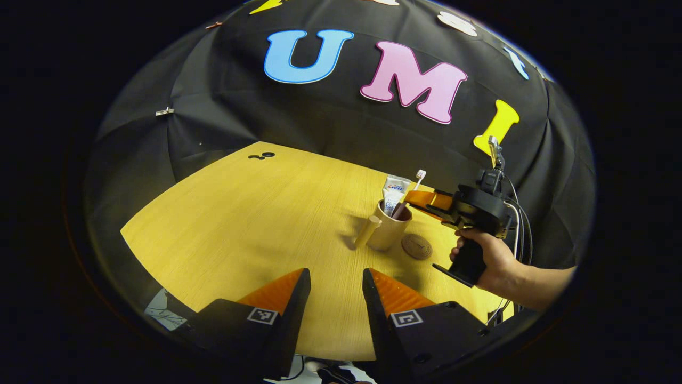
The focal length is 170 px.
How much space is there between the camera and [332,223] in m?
0.385

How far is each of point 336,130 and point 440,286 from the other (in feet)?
2.185

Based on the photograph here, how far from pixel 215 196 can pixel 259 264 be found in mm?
245

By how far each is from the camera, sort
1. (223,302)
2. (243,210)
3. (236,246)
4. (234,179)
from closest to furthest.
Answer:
(223,302), (236,246), (243,210), (234,179)

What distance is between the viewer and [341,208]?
443mm

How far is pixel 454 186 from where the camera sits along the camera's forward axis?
650 mm

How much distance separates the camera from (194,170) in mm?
533

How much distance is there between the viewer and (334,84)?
48.6 centimetres

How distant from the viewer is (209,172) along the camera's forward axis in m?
0.428

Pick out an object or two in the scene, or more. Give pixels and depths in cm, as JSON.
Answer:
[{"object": "coaster", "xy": [417, 246], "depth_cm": 37.8}, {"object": "cup", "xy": [388, 228], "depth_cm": 31.2}, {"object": "toothpaste", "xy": [395, 193], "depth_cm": 32.5}]

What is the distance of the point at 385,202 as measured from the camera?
328 mm

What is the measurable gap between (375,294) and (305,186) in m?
0.418

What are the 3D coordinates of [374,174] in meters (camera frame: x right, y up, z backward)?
(0.138, 0.102, -0.676)

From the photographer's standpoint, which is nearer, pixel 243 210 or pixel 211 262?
pixel 211 262

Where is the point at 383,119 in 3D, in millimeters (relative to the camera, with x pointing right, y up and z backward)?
(159, 322, -556)

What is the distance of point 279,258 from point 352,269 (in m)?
0.134

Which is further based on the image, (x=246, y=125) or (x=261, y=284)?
(x=246, y=125)

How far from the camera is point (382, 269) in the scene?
30.5cm
